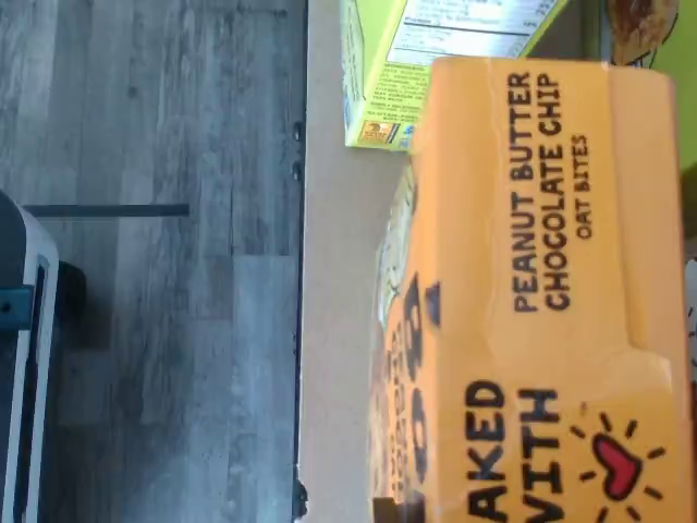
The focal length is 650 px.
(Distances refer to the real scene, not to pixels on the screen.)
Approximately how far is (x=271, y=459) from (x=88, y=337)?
31.5cm

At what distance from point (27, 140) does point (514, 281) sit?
106.1 centimetres

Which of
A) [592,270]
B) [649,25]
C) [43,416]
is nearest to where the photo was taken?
[592,270]

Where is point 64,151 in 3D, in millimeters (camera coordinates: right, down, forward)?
(-448, -185, 1010)

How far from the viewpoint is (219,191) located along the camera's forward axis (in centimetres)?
101.2

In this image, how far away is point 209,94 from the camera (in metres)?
1.048

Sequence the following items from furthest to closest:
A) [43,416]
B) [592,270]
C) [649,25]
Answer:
[43,416], [649,25], [592,270]

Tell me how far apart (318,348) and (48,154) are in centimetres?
89.9

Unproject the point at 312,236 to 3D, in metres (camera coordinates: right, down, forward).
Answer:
(-0.019, -0.015, 0.273)

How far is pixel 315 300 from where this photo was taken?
0.874ft

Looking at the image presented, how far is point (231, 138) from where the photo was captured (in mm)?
1033

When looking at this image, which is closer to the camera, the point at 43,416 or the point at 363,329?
the point at 363,329

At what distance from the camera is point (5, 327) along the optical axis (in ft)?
2.004

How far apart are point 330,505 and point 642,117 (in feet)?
0.601

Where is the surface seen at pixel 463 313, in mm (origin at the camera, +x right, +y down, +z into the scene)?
(19, 7, 115)

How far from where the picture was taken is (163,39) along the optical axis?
1.065 m

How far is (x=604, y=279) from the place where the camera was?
11.6 centimetres

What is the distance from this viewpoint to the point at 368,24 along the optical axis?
22.3 cm

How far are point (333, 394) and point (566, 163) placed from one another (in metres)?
0.161

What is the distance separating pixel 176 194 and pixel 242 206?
0.100 metres

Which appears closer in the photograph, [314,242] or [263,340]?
[314,242]

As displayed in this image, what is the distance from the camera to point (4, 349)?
0.627m

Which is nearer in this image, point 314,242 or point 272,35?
point 314,242
